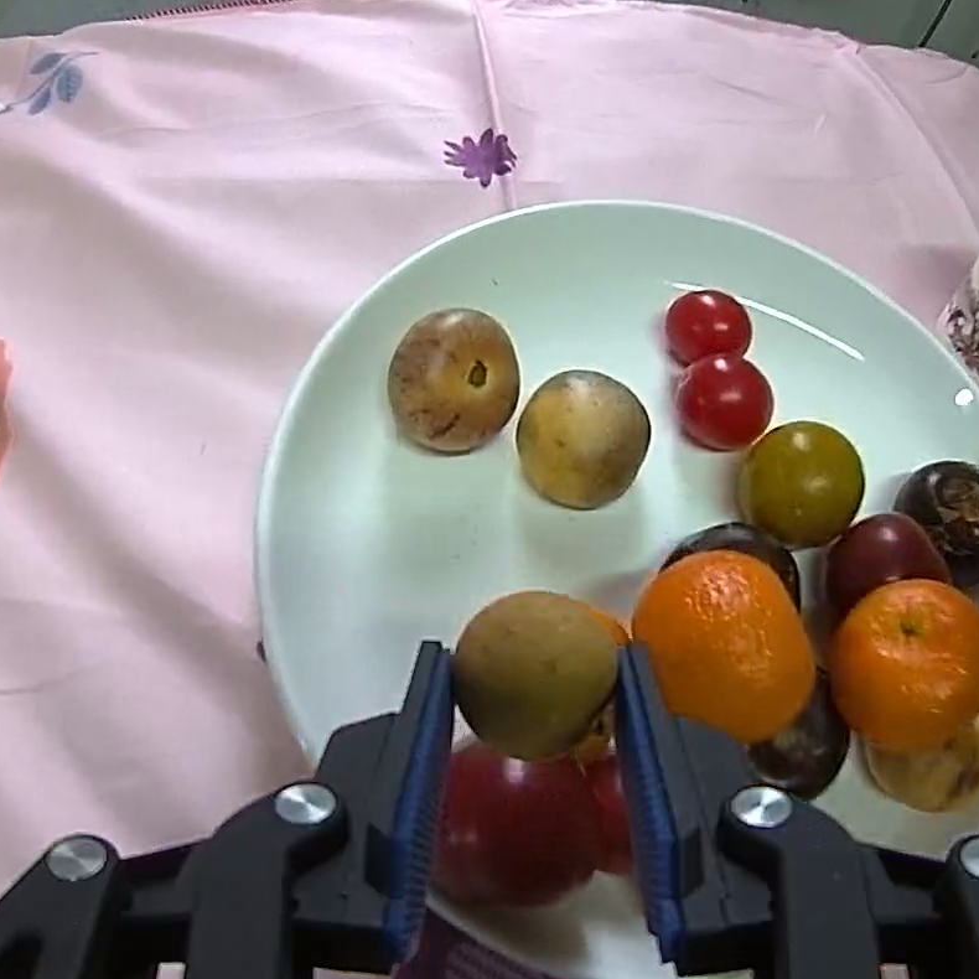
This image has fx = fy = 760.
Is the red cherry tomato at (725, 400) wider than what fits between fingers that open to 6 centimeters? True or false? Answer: false
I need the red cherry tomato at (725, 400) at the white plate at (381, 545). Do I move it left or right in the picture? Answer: left
